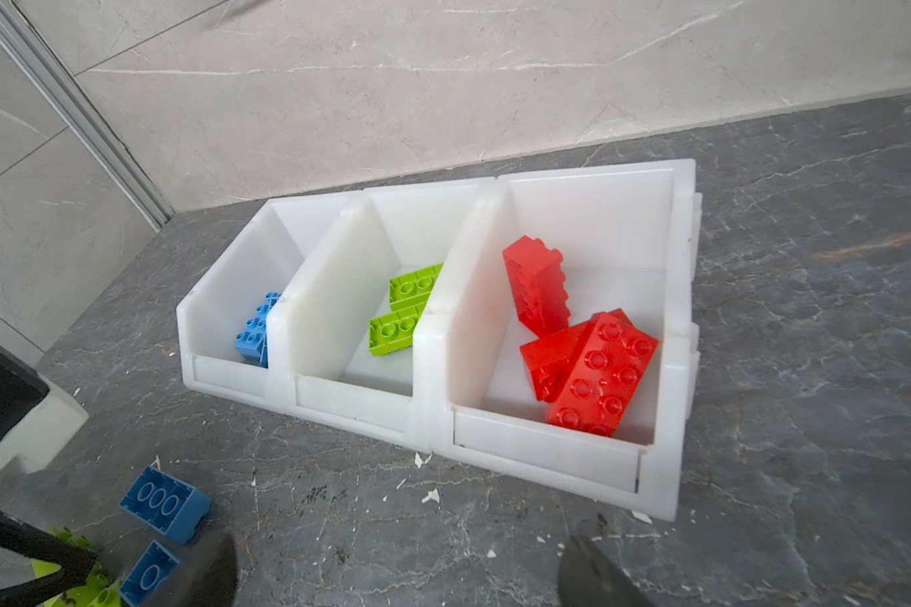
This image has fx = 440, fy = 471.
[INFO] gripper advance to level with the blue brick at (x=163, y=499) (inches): 6.4
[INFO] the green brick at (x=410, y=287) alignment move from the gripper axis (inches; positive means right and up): (0.5, -2.9)
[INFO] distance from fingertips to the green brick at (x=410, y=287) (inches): 11.3
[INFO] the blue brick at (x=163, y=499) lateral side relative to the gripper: left
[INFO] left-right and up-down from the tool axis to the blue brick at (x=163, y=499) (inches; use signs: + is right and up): (-6.5, -6.9)
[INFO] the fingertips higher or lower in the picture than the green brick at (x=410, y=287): lower
